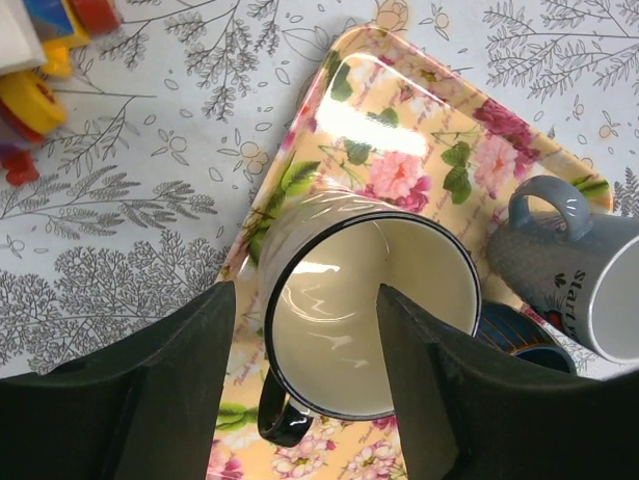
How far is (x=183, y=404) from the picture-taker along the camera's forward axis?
0.088 metres

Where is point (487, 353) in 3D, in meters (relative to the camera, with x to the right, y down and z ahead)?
(0.035, 0.024, 0.085)

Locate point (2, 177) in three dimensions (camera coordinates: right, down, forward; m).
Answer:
(-0.156, -0.031, 0.194)

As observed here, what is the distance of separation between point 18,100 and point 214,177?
0.297 ft

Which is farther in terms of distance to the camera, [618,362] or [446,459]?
[618,362]

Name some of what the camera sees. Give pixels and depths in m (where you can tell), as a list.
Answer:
- grey-white cup [598, 283]: 0.180 m
- cream cup [370, 303]
- floral tray [422, 136]: 0.236 m

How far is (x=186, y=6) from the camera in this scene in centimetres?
19.4

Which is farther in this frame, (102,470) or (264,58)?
(264,58)

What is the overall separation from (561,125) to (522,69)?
0.047m

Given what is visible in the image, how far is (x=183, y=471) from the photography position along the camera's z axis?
89 millimetres

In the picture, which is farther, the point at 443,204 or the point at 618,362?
the point at 443,204

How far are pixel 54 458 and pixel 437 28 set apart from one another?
24.9 centimetres

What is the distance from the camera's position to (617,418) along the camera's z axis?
39 millimetres

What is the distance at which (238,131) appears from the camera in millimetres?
215

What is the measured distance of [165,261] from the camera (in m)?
0.224

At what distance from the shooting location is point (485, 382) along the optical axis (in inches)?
2.44

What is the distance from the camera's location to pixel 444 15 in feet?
0.738

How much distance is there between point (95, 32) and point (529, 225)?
23.9cm
